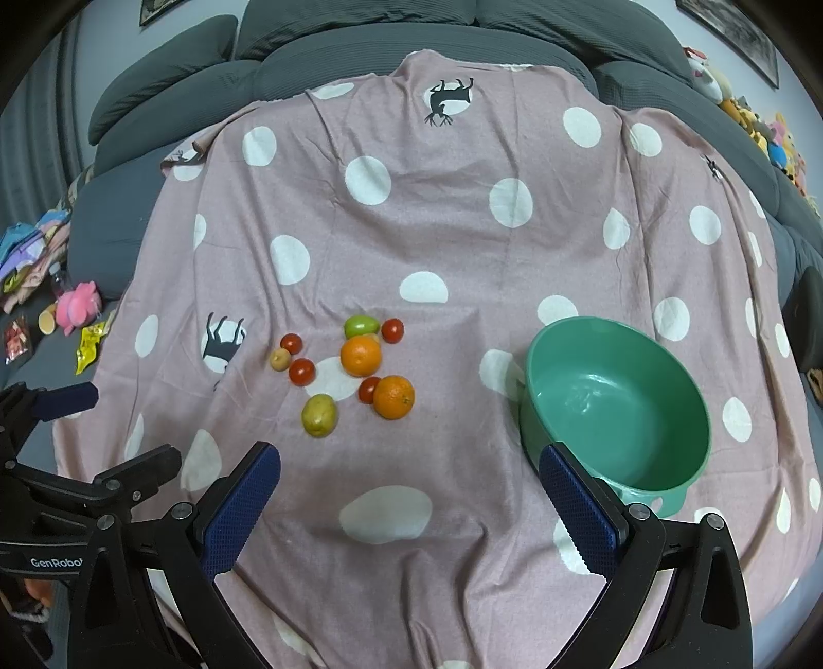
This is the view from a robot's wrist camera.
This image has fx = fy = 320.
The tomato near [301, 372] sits 33 centimetres from the camera.
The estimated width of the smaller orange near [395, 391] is 4 centimetres.
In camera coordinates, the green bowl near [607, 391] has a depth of 32 centimetres.
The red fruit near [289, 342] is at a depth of 37 centimetres.
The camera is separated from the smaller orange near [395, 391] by 29 centimetres.
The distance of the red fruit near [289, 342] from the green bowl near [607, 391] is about 39 centimetres.
